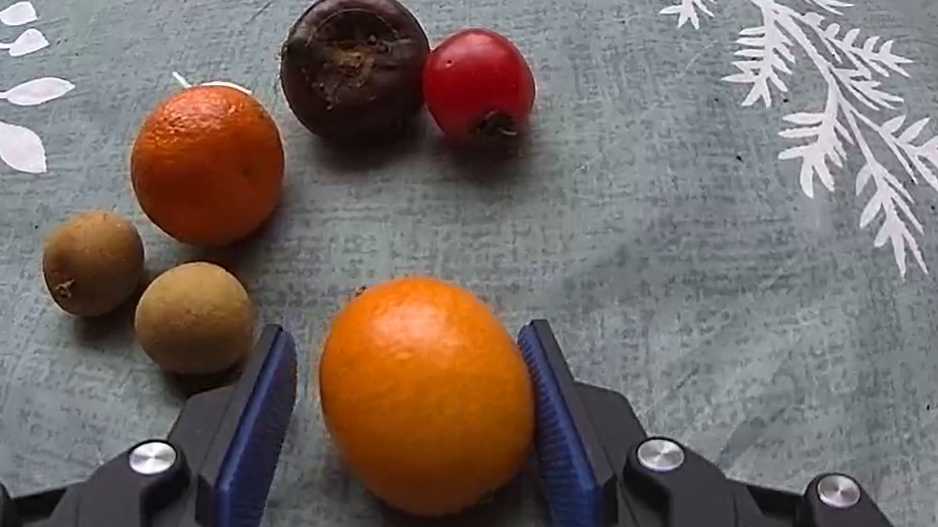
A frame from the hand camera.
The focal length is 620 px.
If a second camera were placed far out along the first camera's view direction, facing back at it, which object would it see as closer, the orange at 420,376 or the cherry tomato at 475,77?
the cherry tomato
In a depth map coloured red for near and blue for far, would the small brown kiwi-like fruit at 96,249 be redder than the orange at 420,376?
no
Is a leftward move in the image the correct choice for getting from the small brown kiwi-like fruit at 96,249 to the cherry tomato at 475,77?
no
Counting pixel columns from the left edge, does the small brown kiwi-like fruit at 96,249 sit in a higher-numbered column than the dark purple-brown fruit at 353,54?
no
